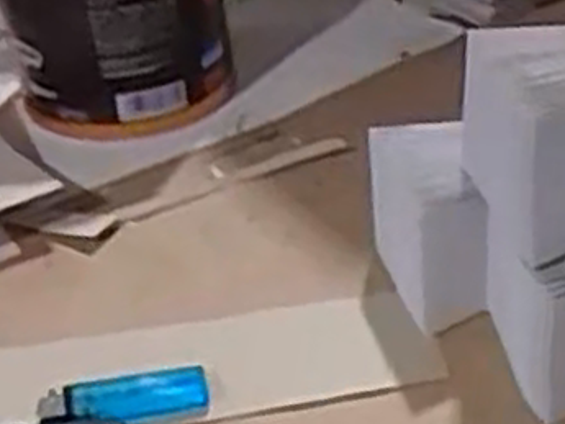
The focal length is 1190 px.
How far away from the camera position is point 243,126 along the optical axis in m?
0.819

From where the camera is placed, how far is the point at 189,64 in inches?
31.57

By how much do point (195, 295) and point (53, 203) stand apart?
116 mm

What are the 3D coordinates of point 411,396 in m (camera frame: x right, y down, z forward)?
(0.064, 0.091, 0.584)

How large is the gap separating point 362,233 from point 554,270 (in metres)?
0.182

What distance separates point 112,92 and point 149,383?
262 millimetres

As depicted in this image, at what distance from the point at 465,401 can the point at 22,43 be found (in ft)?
1.321

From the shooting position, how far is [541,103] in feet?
1.700

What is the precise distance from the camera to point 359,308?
2.104ft

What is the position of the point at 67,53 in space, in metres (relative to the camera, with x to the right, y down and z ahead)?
(-0.136, -0.101, 0.795)

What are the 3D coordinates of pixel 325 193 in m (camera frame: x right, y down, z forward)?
(0.027, -0.011, 0.741)

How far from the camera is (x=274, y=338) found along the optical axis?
0.626 m

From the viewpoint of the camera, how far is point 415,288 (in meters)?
0.622

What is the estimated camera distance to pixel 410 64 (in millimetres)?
852

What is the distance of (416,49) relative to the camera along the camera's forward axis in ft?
2.894

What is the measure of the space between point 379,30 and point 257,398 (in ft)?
1.329

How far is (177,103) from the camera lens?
0.814m
